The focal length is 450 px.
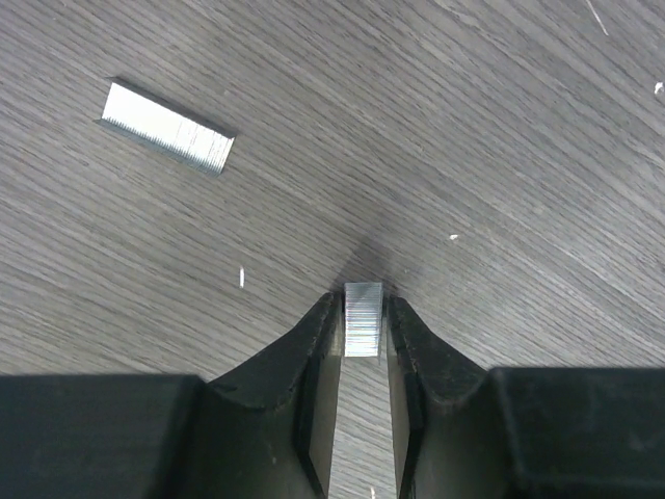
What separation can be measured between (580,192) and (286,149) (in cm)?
9.2

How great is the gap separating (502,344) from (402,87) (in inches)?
3.74

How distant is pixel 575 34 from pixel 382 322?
0.104 meters

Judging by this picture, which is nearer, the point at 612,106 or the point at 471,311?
the point at 612,106

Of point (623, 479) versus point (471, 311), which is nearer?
point (623, 479)

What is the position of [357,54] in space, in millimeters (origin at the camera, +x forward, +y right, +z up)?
(122, 7, 53)

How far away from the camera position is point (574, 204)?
0.448 ft

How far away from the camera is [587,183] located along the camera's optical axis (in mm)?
134

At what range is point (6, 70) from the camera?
0.126 metres

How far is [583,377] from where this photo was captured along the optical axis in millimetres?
32

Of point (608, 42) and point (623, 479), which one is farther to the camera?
point (608, 42)

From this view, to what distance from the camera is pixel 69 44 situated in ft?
0.404

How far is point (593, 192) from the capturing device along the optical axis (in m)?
0.135

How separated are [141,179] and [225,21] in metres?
0.051

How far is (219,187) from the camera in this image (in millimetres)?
137

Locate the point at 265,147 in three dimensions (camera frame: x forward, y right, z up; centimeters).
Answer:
(13.2, -1.9, 3.0)

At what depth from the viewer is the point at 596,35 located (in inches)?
4.65
